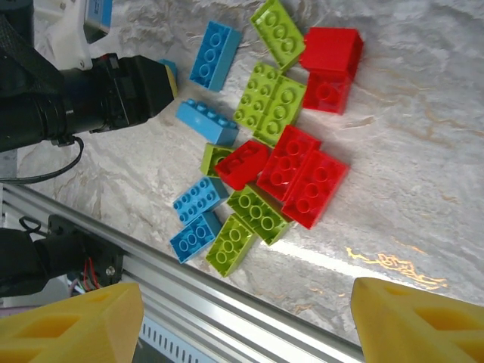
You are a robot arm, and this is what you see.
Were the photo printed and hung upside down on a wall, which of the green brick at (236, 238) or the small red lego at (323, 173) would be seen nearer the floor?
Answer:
the small red lego
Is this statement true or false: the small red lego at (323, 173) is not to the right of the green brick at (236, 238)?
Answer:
false
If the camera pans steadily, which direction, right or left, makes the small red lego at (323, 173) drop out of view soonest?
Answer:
left
